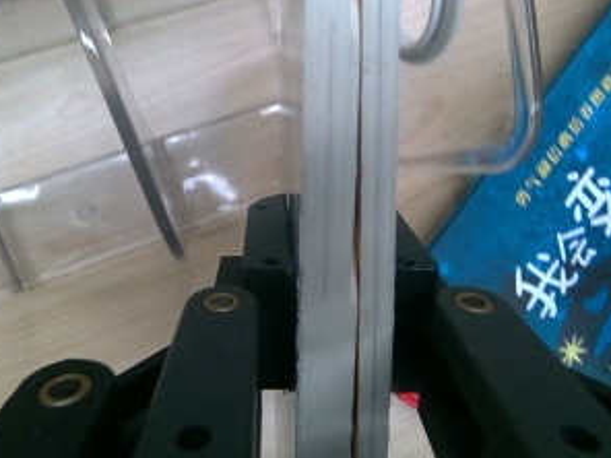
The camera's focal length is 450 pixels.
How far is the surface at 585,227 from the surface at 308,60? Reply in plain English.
About 227 mm.

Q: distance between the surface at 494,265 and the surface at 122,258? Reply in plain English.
The distance is about 184 mm.

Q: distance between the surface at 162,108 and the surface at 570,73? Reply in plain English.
203 mm or so.

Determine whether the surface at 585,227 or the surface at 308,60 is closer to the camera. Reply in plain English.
The surface at 308,60 is nearer.

